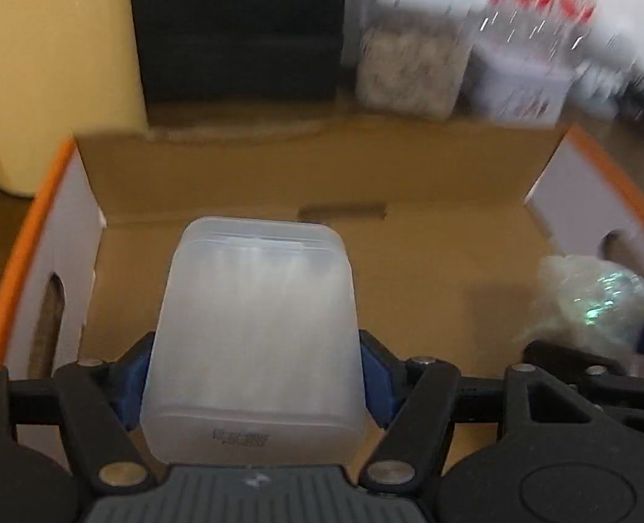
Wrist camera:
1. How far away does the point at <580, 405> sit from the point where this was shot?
8.0 centimeters
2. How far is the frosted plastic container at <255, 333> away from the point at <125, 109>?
24.4 centimeters
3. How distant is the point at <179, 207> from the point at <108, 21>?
13.6 centimeters
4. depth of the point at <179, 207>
26.7 centimeters
